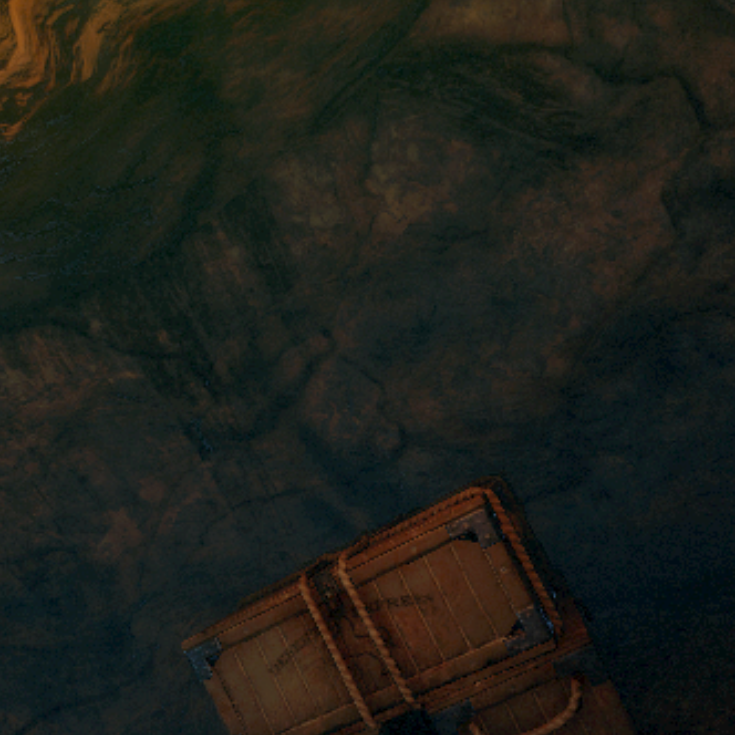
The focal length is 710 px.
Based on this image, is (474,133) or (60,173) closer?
(60,173)

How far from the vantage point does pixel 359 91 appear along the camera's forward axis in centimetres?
651

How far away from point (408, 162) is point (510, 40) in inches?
55.4

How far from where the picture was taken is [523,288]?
7.25m

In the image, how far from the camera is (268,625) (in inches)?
157

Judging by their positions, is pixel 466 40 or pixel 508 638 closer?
pixel 508 638

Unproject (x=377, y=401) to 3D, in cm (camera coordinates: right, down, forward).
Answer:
(12, 42, 788)

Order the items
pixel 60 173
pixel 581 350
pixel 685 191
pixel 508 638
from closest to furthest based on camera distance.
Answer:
pixel 508 638
pixel 60 173
pixel 685 191
pixel 581 350

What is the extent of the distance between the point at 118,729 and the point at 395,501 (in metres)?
3.95

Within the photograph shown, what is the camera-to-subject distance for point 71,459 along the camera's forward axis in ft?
26.1

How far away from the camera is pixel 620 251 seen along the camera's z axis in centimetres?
653

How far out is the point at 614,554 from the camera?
677 cm

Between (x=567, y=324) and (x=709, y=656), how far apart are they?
3.34m

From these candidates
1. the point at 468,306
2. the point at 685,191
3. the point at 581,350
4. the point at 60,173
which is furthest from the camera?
the point at 468,306

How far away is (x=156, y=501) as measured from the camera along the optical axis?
828 cm

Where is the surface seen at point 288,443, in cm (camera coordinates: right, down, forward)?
(-89, 91, 809)

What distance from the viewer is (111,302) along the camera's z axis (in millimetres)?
7131

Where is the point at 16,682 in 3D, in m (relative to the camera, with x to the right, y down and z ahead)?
(-3.65, 3.31, 7.11)

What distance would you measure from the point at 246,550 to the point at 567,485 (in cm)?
380

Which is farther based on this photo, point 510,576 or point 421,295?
point 421,295

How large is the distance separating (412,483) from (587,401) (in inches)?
90.9

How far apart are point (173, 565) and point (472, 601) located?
558 centimetres

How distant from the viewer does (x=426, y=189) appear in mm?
7066
